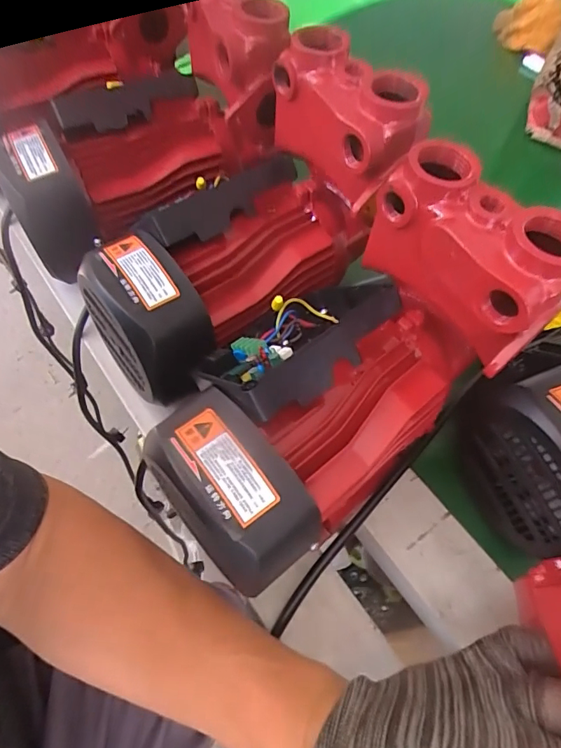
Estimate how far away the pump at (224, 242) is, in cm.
34.5
